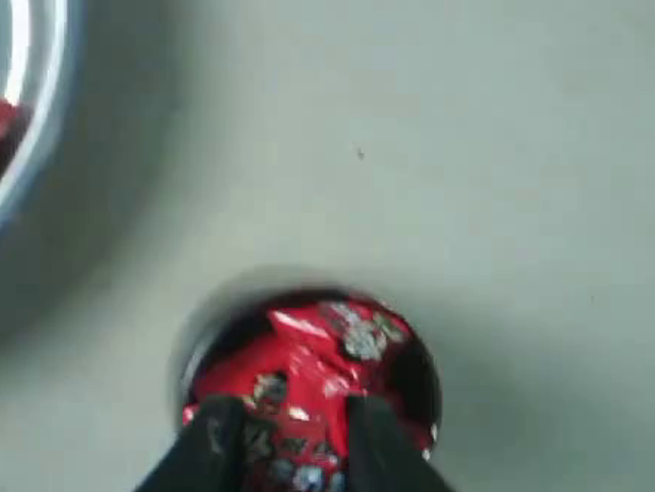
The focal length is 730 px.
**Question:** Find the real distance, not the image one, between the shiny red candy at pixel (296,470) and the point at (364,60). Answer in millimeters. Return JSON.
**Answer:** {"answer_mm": 199}

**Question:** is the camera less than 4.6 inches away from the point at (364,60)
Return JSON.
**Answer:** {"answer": false}

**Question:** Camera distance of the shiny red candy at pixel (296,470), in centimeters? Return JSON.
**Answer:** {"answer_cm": 9.7}

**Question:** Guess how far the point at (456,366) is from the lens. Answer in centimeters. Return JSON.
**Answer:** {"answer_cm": 27.3}

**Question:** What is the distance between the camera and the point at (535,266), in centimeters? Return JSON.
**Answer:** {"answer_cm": 28.1}

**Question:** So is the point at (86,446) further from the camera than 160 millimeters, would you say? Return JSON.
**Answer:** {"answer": true}

